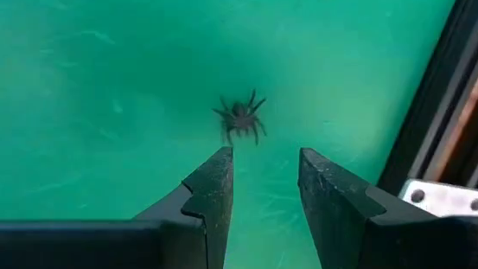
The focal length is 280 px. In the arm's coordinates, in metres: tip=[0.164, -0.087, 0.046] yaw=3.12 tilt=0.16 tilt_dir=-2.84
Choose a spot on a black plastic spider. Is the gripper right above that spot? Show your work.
Black plastic spider: pixel (240, 120)
Spot straight below the gripper: (248, 117)
Offset right in the picture ≈ -0.004 m
Offset up in the picture ≈ -0.002 m
Picture right, in the arm's axes = (cos(yaw), sin(yaw)) = (cos(3.12), sin(3.12)) = (-1.000, 0.022)
Picture up, in the arm's axes = (-sin(yaw), cos(yaw)) = (-0.022, -1.000)
Move = offset right × picture right + offset up × picture up = -0.004 × (-1.000, 0.022) + (-0.002) × (-0.022, -1.000) = (0.004, 0.002) m
New position = tip + move = (0.164, -0.087) + (0.004, 0.002) = (0.168, -0.085) m
Length of the move = √(0.004² + 0.002²) = 0.004 m
Lined up (within 0.02 m)? 0.004 < 0.02, so yes
